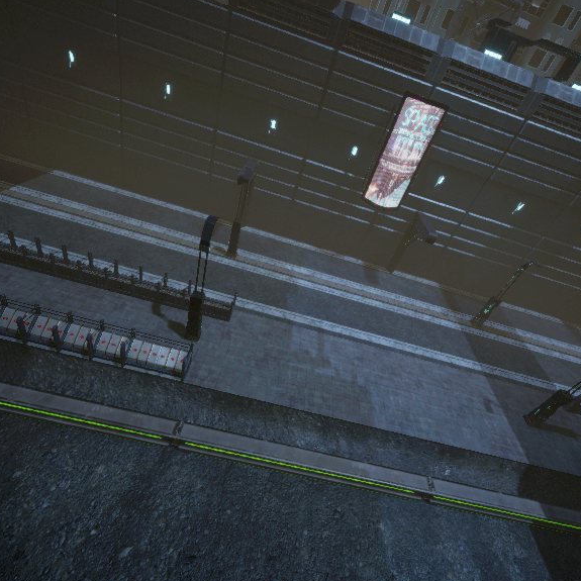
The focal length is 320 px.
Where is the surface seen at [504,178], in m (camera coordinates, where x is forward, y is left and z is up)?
(21.04, -14.08, 7.33)

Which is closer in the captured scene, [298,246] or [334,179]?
[334,179]

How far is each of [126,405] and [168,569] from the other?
18.3ft

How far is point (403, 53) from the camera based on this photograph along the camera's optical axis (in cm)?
1836

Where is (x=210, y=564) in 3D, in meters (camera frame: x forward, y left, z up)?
(9.52, 2.36, -8.15)

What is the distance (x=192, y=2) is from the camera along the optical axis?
57.6 ft

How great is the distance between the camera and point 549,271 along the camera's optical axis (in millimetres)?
24535

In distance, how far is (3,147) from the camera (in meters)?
23.1

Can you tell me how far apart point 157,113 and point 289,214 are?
10.5 metres

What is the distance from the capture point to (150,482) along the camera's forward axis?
35.4ft

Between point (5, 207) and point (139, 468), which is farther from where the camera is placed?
point (5, 207)

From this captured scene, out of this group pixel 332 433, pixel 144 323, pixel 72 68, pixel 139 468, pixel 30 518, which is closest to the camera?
pixel 30 518

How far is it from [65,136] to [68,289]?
13.3 metres

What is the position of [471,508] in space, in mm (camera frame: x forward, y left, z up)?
(12723, -7312, -8812)

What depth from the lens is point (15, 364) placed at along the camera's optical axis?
40.4 feet

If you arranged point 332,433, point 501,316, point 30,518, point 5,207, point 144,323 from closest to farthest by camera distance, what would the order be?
1. point 30,518
2. point 332,433
3. point 144,323
4. point 5,207
5. point 501,316

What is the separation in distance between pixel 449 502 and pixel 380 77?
2156 centimetres

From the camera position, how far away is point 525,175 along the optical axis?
2087 centimetres

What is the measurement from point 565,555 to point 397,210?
19302 mm

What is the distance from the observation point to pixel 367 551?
1081 cm

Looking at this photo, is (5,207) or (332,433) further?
(5,207)

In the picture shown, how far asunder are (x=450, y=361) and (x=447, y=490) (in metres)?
7.69

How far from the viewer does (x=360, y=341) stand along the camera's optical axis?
17.7 meters
